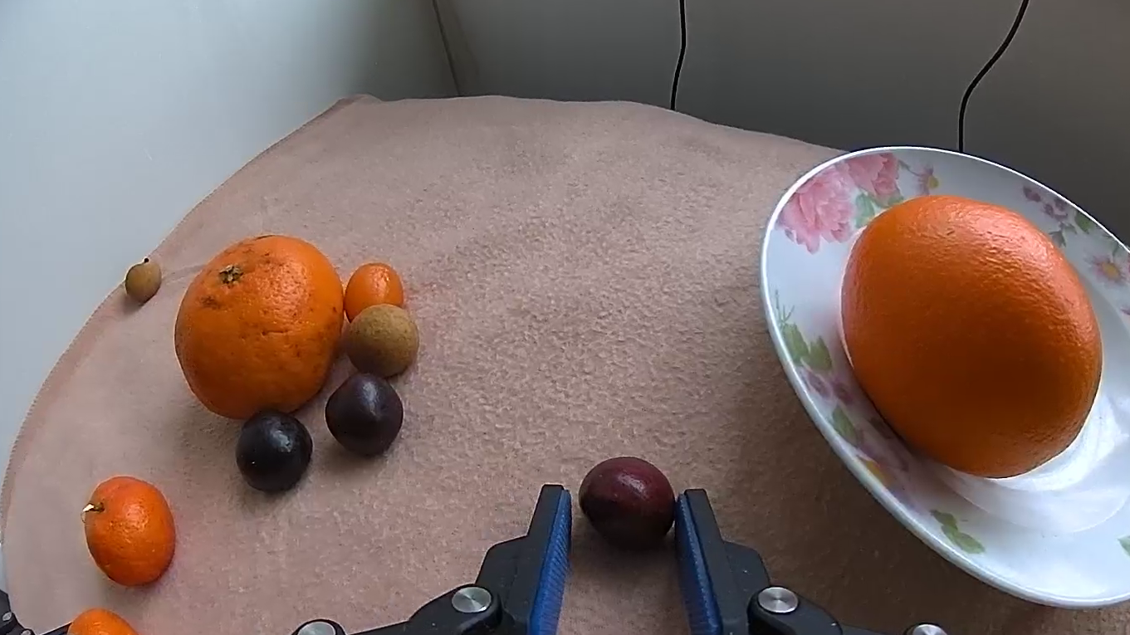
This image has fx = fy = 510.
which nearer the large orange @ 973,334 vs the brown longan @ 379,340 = The large orange
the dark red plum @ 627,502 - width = 2.4 centimetres
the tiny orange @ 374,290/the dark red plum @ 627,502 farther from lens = The tiny orange
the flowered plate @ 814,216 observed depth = 15.5 centimetres
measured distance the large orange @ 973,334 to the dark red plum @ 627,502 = 8.4 centimetres
